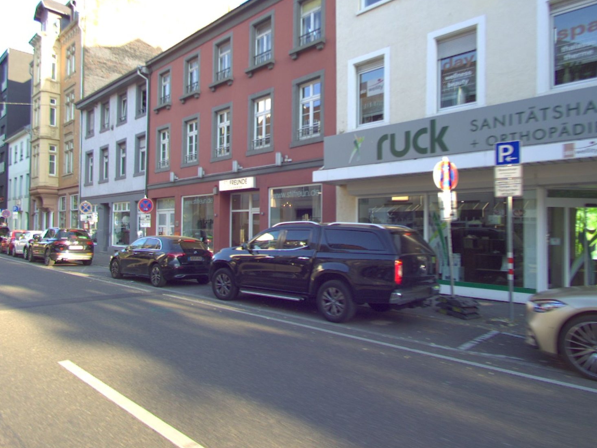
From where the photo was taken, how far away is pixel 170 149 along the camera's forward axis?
1888cm

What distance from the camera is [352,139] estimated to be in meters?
10.5

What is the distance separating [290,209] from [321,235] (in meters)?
12.4

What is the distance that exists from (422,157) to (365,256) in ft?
11.6

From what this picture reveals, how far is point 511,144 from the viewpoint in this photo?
7.55 m

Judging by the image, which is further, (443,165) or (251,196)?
(251,196)

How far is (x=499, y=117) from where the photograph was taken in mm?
8170

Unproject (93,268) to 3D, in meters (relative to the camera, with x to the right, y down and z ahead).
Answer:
(-8.83, 1.88, 17.02)

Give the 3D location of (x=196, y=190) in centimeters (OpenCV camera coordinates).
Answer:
(-447, -142, 1740)

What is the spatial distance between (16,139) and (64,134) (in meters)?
13.4

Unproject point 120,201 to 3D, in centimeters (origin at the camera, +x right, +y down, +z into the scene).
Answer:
(-1012, -125, 2243)

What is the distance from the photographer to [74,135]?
2734 cm

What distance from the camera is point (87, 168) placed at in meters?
26.1

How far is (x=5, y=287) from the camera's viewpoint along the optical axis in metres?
10.1

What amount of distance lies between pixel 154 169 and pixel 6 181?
3049cm

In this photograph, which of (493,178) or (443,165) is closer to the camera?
(443,165)

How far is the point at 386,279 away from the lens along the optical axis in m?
6.59

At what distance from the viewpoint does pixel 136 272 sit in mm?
11954

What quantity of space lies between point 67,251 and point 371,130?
13856 mm

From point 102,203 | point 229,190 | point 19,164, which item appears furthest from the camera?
point 19,164

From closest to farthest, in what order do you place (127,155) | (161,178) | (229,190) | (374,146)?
(374,146), (229,190), (161,178), (127,155)

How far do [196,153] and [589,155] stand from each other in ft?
45.7

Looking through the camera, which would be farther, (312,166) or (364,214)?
(312,166)
